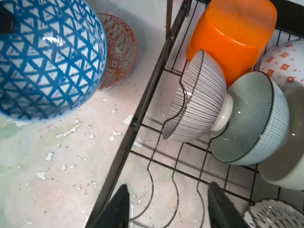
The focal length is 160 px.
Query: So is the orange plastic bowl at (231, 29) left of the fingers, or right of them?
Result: right
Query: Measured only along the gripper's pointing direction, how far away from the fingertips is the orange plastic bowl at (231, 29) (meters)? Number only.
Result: 0.148
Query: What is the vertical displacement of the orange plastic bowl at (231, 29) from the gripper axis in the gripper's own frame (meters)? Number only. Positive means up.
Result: +0.068
